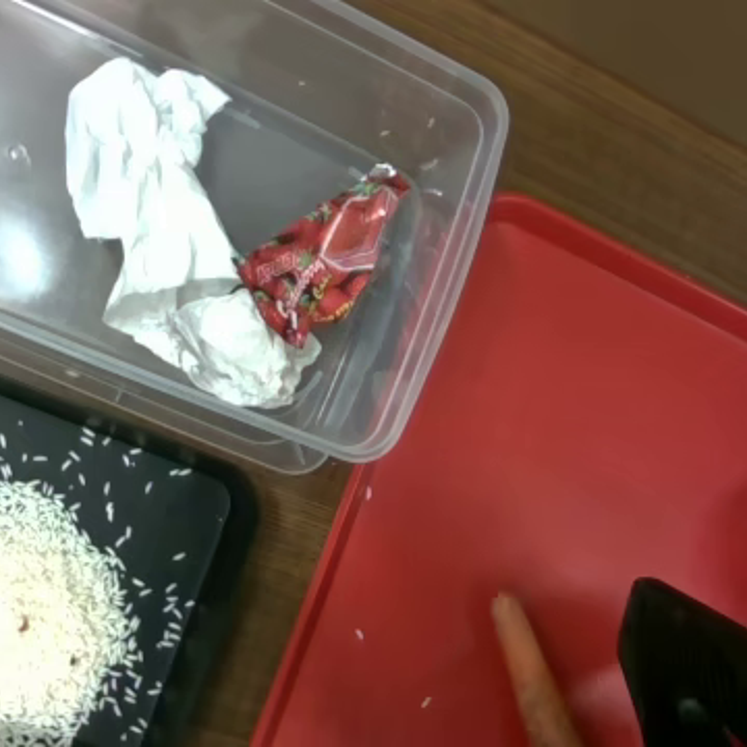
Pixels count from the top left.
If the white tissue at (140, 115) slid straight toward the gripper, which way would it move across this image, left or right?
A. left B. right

B

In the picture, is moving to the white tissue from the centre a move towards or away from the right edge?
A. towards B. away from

B

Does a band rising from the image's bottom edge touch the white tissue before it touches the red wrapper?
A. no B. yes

A

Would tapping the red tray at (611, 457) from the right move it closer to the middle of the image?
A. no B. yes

B

